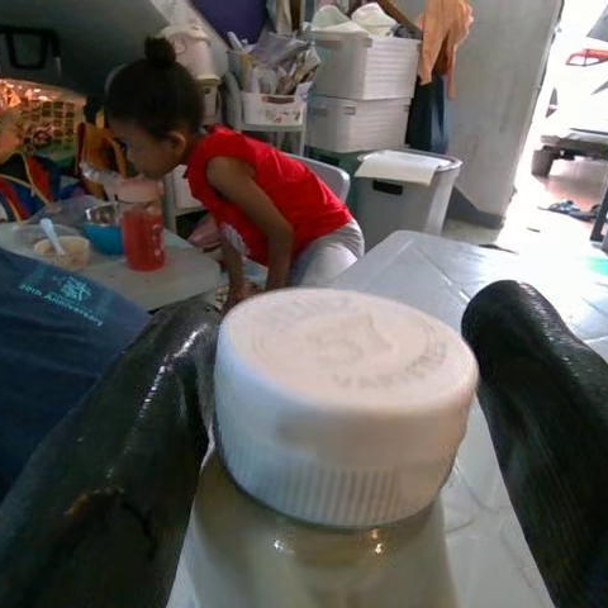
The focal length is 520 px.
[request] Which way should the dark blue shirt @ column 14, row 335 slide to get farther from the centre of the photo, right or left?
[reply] left
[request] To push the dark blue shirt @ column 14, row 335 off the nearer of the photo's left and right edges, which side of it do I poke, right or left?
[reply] right
